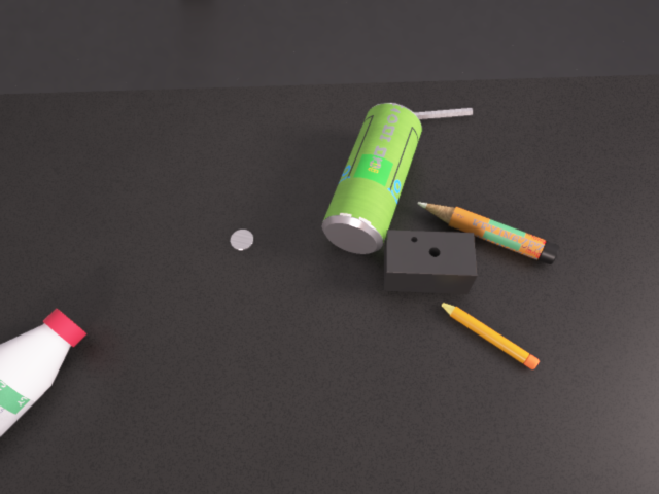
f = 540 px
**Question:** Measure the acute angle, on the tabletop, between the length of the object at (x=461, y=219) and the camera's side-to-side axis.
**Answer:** 26°

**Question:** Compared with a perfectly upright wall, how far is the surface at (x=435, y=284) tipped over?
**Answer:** 0°

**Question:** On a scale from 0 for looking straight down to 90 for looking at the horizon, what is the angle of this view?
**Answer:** 29°

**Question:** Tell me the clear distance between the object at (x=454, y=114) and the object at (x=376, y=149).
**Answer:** 1.1 inches

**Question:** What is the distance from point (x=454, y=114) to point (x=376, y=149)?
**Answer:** 5.0 inches

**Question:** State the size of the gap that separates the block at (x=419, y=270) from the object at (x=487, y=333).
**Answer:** 0.4 inches

